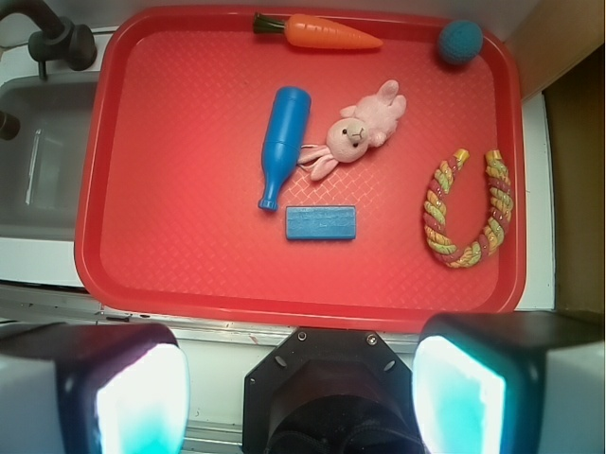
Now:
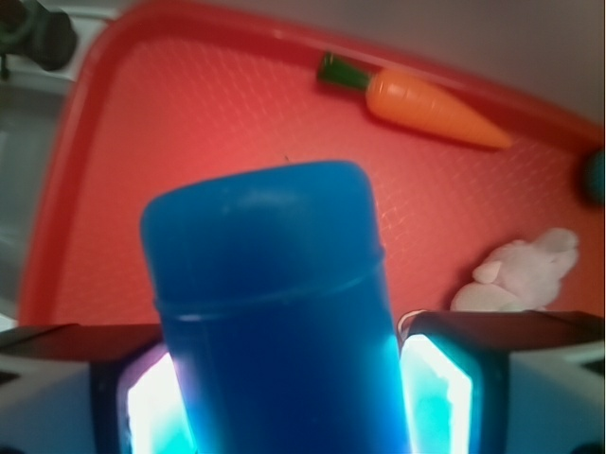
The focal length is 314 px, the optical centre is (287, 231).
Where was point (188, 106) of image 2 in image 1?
[178, 68]
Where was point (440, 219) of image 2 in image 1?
[352, 98]
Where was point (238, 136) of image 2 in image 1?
[213, 78]
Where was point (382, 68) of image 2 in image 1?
[291, 16]
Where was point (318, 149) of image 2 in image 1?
[264, 75]
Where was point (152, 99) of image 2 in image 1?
[154, 69]
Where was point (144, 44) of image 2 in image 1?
[143, 39]
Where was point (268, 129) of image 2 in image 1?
[231, 70]
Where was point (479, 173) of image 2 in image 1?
[369, 66]
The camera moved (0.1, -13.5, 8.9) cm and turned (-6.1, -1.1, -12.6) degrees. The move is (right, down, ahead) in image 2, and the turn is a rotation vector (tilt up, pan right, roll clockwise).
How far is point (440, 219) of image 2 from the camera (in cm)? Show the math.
Match in image 1: (352, 98)
Lens distortion: small
Without the rotation = (352, 98) rotated by (6.1, 1.1, 12.6) degrees = (395, 76)
Disparity in y = 76 − 219 = -143 px
Pixels from centre = 76 − 231 = -155 px
Depth = (focal length × move down − pixels from centre × move ahead) ÷ disparity = (314 × (-13.5) − (-155) × 8.9) ÷ (-143) = (-4239 − (-1379.5)) ÷ (-143) = -2859.5 ÷ (-143) = 20.0 cm
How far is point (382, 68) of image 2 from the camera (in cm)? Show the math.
Match in image 1: (291, 16)
Lens distortion: too large to triangulate
Depth ≈ 17.7 cm
